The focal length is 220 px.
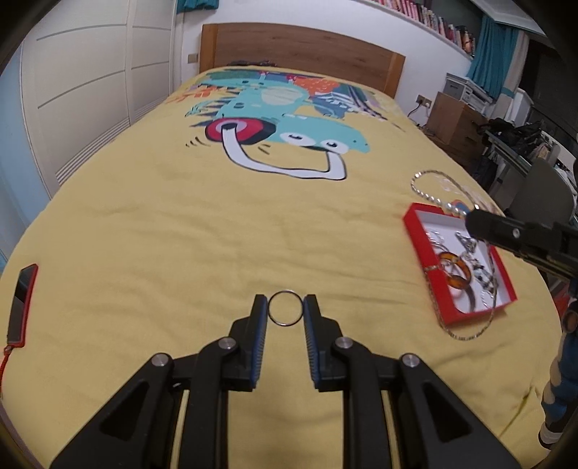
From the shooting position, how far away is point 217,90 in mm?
842

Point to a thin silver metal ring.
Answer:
(285, 308)

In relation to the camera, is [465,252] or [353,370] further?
[465,252]

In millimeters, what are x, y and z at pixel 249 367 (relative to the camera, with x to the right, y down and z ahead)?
(-13, 44, 70)

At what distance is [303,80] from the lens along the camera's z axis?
1.062 m

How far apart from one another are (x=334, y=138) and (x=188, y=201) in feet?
1.386

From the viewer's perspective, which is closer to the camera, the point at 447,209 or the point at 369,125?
the point at 447,209

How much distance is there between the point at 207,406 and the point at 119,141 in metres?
0.755

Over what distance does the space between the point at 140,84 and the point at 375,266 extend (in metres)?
1.557

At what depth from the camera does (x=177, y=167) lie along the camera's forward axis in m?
0.378

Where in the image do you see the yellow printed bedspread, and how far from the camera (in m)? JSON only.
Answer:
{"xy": [181, 231], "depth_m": 0.276}

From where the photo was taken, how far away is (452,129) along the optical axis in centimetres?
125.5

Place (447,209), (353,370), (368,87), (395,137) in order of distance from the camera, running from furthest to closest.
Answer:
1. (368,87)
2. (395,137)
3. (447,209)
4. (353,370)

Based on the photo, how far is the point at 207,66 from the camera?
3.941 ft

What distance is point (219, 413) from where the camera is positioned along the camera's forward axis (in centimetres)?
4.6

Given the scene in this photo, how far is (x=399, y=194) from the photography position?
0.394m

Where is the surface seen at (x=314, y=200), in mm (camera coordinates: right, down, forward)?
(45, -69, 347)

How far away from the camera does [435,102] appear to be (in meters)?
1.378

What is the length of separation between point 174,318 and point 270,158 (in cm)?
34.2
